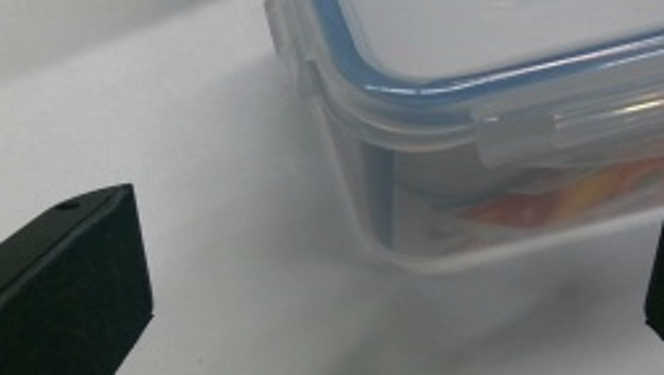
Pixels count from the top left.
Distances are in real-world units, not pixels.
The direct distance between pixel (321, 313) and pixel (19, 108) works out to 13 centimeters.
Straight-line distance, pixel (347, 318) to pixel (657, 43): 9 centimeters.
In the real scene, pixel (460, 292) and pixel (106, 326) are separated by 9 centimeters, point to point.
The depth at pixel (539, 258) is 15 centimeters.
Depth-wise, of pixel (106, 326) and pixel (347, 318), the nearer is pixel (106, 326).
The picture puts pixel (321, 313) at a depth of 15 centimeters.
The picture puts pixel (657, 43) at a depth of 9 centimeters.
